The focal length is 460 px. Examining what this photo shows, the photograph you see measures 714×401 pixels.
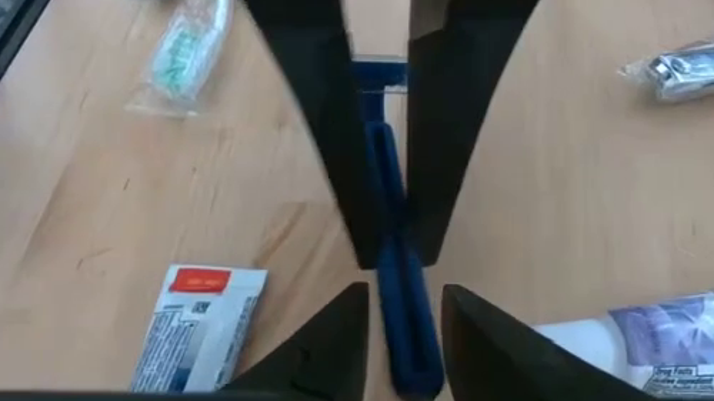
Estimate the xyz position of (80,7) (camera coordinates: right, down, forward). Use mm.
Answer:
(-146, -102, 251)

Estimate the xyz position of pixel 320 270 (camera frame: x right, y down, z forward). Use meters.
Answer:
(-0.013, 0.024, 0.160)

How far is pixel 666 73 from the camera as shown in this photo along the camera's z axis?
0.545 ft

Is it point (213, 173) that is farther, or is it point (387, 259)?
point (213, 173)

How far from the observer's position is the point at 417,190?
0.100 m

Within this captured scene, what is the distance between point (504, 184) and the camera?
6.61 inches

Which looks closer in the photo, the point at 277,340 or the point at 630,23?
the point at 277,340

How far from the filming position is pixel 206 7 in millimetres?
234

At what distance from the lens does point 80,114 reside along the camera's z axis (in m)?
0.211

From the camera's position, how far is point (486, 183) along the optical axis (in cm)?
16.9

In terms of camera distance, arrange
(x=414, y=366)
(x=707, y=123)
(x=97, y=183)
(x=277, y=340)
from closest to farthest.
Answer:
(x=414, y=366) → (x=277, y=340) → (x=707, y=123) → (x=97, y=183)

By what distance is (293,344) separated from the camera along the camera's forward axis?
0.072 m

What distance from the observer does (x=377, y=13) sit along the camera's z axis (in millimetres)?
221

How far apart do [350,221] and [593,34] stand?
162mm

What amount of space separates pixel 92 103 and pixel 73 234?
0.068m

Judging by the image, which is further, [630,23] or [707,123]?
[630,23]

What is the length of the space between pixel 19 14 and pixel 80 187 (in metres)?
0.130

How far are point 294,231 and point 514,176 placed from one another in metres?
0.083

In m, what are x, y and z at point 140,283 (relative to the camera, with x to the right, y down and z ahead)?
(-0.077, 0.030, 0.166)

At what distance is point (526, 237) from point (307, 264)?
2.99 inches

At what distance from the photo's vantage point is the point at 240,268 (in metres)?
0.162

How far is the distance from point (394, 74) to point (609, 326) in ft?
0.380

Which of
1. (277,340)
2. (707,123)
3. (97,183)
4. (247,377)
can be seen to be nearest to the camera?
(247,377)
